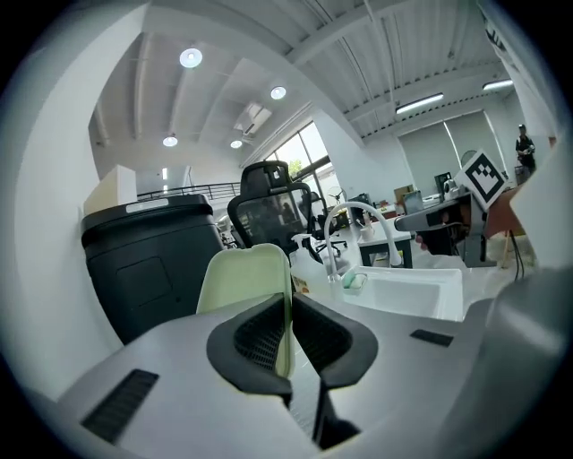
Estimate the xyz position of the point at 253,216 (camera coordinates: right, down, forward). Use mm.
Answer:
(-169, -59, 685)

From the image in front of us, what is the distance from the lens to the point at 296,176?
19.513ft

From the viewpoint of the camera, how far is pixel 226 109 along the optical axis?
13.099ft

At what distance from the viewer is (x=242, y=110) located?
4.350 meters

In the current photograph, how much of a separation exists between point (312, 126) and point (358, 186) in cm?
318.0

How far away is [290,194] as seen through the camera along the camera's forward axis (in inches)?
30.20

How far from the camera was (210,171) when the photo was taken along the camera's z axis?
551.0cm

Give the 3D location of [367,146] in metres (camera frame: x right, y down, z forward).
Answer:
(2.754, -2.775, 3.810)

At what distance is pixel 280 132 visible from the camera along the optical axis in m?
5.360

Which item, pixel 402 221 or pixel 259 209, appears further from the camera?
pixel 259 209

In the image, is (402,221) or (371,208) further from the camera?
(371,208)

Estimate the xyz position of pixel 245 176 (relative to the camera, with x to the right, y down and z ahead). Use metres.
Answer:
(-0.215, -0.273, 0.673)

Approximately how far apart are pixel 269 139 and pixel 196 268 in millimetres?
6658

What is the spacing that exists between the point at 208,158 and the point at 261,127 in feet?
9.415

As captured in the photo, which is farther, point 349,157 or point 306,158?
point 306,158

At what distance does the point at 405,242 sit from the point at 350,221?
4049 mm

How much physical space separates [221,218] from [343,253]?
5501 millimetres

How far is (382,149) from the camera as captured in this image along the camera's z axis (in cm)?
356.2

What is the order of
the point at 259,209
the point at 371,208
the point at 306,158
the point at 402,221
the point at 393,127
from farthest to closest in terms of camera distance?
the point at 306,158
the point at 393,127
the point at 259,209
the point at 371,208
the point at 402,221

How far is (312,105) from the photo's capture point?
4305 mm

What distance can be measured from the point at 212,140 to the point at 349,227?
7.021 metres

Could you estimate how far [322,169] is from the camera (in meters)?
5.178

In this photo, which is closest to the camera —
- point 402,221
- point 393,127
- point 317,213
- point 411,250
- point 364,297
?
point 402,221
